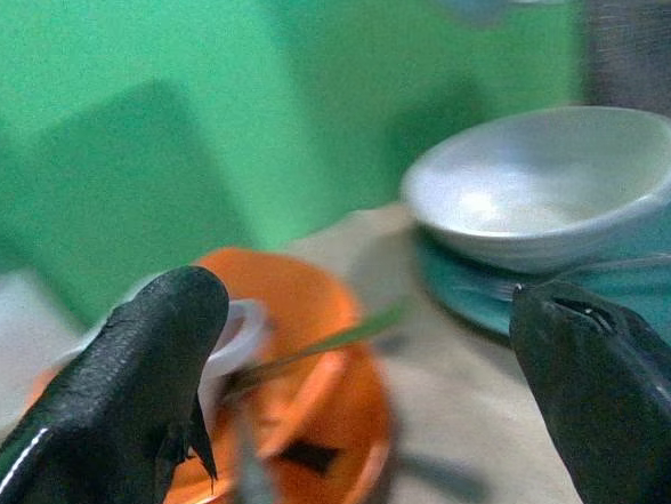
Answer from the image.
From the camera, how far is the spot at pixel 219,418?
23.7 cm
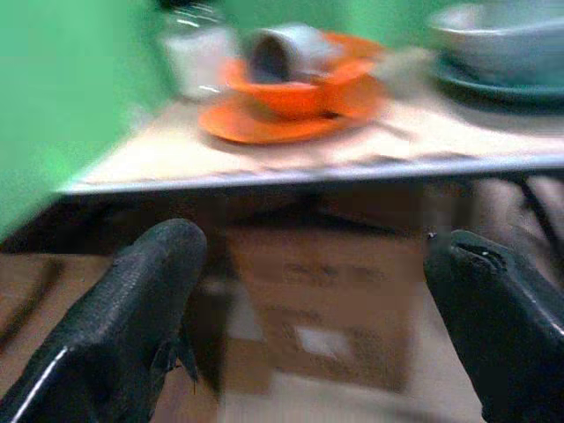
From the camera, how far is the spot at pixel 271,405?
82.0 cm
